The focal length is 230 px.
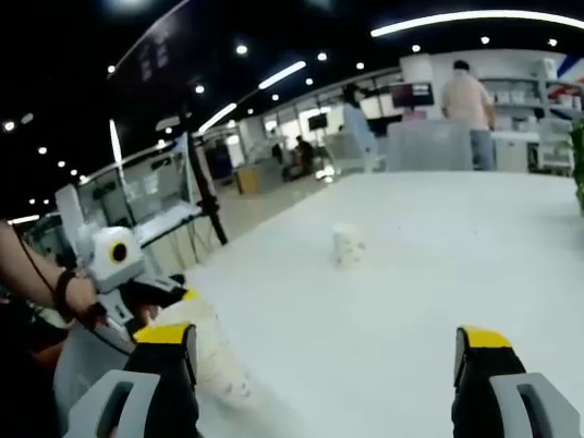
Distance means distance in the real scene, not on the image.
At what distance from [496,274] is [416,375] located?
0.23 m

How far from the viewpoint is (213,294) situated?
494 millimetres

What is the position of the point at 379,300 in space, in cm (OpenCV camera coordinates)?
(13.7, 13.0, 33.3)

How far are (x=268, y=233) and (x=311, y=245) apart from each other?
21.1cm

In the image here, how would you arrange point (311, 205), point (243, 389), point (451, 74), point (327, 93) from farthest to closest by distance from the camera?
point (327, 93), point (451, 74), point (311, 205), point (243, 389)

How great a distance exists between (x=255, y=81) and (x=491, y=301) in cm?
548.3

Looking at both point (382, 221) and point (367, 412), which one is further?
point (382, 221)

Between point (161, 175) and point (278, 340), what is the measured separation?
625.5 cm

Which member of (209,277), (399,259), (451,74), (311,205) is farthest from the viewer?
(451,74)

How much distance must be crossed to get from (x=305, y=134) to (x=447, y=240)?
225.98 inches

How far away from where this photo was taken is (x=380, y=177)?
1.08 meters

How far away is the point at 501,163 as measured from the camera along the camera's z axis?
5.555 ft

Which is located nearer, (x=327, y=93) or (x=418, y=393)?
(x=418, y=393)

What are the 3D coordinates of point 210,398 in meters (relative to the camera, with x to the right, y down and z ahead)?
(-0.122, 0.239, 0.231)

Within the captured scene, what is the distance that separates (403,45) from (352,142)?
368.2cm

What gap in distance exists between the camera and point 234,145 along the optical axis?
5646 mm

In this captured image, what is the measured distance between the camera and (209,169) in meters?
5.52

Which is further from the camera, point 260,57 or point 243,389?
point 260,57

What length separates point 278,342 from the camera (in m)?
0.31

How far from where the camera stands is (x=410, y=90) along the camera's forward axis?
2.36 meters

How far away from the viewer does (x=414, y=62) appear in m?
3.65

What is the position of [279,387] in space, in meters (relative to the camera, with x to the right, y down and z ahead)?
(-0.023, 0.210, 0.235)

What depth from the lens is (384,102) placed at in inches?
188.05
